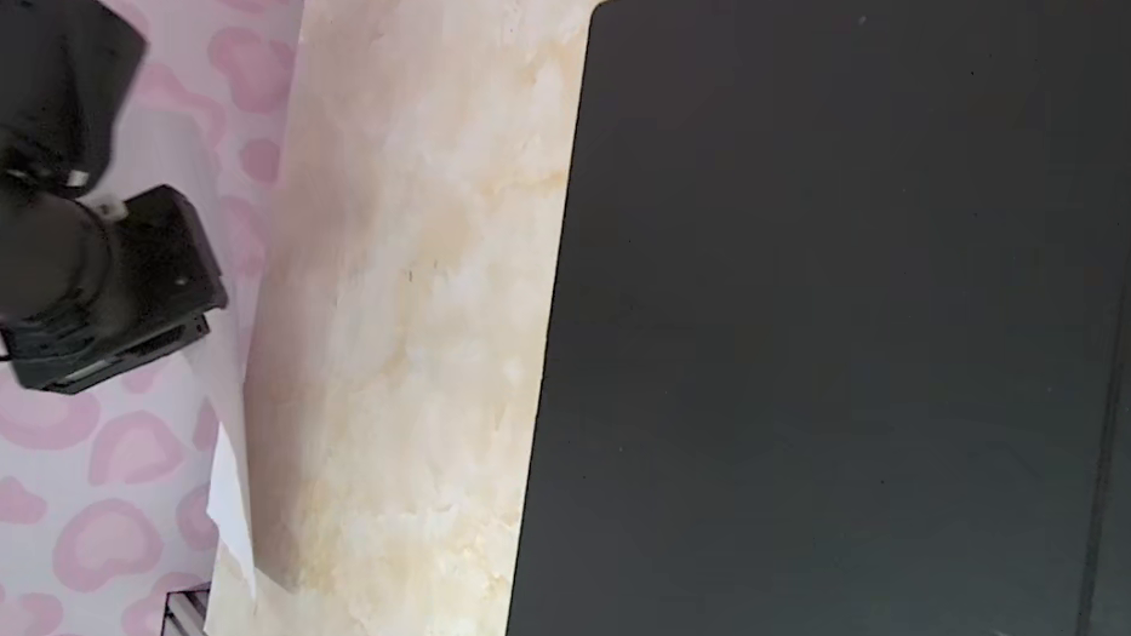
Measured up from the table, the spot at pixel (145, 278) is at 11.4 centimetres.
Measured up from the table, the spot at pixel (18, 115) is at 17.6 centimetres.
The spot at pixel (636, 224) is 0.0 centimetres above the table.
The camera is 21.8 centimetres above the table.
